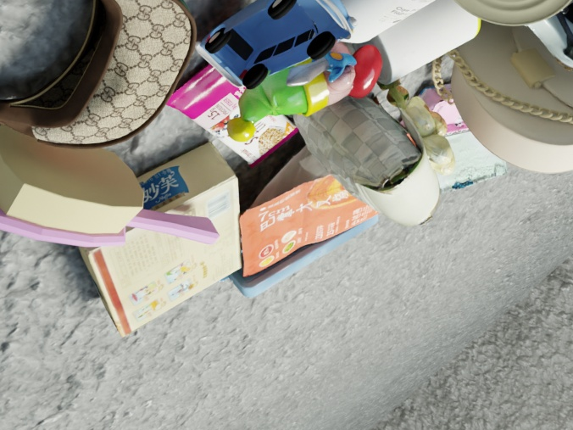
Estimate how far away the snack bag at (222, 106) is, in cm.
75.6
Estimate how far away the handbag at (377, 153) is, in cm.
78.6
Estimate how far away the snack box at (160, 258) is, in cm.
80.5
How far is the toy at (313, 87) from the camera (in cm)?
68.9
